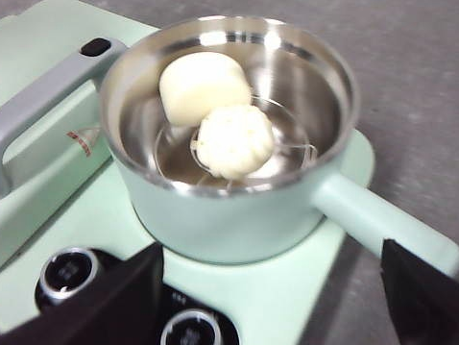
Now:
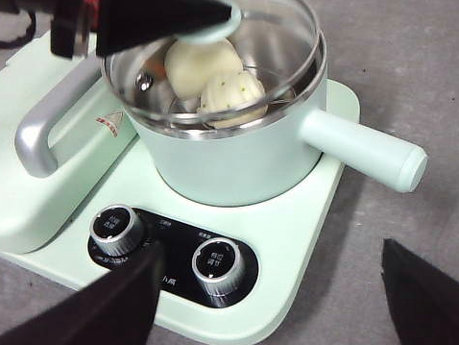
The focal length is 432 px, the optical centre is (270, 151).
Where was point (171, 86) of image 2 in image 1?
[162, 107]
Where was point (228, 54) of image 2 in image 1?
[236, 81]
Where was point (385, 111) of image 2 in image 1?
[394, 163]
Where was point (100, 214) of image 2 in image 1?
[55, 258]
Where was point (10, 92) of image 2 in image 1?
out of view
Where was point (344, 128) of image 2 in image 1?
[365, 203]
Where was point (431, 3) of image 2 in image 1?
[453, 45]
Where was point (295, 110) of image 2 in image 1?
[312, 174]
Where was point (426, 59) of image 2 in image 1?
[443, 108]
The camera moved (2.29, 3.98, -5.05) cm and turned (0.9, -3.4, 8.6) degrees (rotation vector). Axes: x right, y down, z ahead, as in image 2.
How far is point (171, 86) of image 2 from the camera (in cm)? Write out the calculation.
Same point in image 1: (162, 107)
Lens distortion: small
Corrected for the turn = (162, 107) rotated by (-0.9, 3.4, -8.6) degrees = (184, 129)
Shift in y = 129 - 86 = 43 px
Pixels from centre = 129 - 151 = -22 px
Depth = (focal length * move down - pixels from centre * move ahead) / shift = (432 * 3.98 - (-22) * (-5.05)) / 43 = (1719.36 - 111.1) / 43 = 1608.26 / 43 = 37.4 cm
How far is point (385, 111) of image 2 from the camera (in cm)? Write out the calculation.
Same point in image 1: (394, 163)
Lens distortion: small
Corrected for the turn = (394, 163) rotated by (-0.9, 3.4, -8.6) degrees = (423, 149)
Shift in x = 423 - 385 = 38 px
Pixels from centre = 423 - 270 = 153 px
Depth = (focal length * move right - pixels from centre * move ahead) / shift = (432 * 2.29 - 153 * (-5.05)) / 38 = (989.28 - (-772.65)) / 38 = 1761.93 / 38 = 46.4 cm
